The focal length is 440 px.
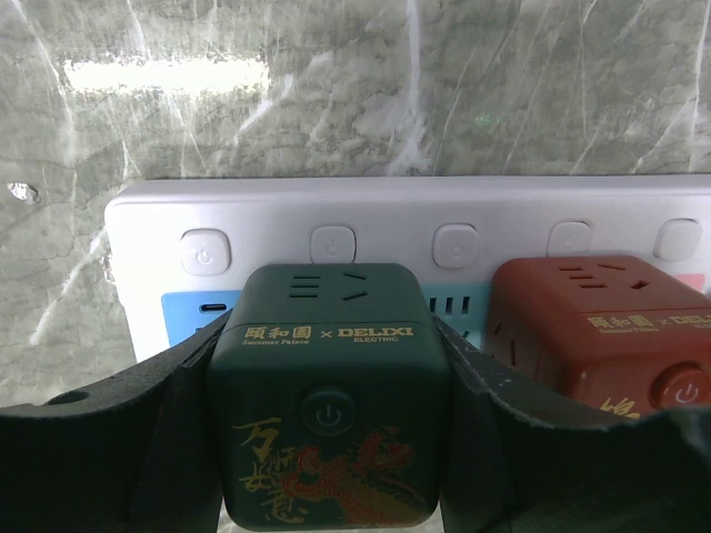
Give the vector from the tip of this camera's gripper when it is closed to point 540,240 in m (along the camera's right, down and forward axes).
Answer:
(0.071, -0.028, 0.002)

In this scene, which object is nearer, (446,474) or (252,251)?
(446,474)

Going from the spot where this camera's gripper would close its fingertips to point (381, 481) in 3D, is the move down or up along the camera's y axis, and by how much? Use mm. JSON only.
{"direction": "down", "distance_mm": 33}

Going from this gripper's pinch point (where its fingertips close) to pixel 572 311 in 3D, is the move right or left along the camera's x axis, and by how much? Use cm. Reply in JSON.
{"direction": "right", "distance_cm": 6.5}

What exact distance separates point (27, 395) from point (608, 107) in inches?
10.75

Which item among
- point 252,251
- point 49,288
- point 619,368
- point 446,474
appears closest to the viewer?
point 446,474

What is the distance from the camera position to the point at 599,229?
151mm

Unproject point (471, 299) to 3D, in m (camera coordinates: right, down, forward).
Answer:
(0.042, 0.011, 0.157)

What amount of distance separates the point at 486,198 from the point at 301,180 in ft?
0.211

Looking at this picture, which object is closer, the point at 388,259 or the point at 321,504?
the point at 321,504

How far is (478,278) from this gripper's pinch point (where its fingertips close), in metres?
0.052

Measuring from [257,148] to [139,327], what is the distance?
77 millimetres

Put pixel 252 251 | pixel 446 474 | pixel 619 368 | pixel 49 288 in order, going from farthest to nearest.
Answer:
pixel 49 288
pixel 252 251
pixel 619 368
pixel 446 474

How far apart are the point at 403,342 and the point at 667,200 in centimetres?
11.6

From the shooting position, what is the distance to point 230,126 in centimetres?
15.6

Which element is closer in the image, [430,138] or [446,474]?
[446,474]

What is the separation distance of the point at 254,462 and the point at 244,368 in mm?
24

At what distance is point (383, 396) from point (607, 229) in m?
0.108

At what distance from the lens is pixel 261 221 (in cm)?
14.2

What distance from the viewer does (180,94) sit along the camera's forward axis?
151 millimetres

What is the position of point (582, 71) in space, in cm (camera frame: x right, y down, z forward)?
(8.5, -7.4, 16.0)

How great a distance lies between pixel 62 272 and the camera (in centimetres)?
17.2

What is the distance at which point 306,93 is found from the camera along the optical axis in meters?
0.155

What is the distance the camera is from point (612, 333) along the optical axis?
0.106m

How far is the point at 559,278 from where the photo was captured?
0.445 ft

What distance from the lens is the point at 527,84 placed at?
16.0cm

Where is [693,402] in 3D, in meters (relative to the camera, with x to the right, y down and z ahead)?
(0.084, 0.033, 0.106)
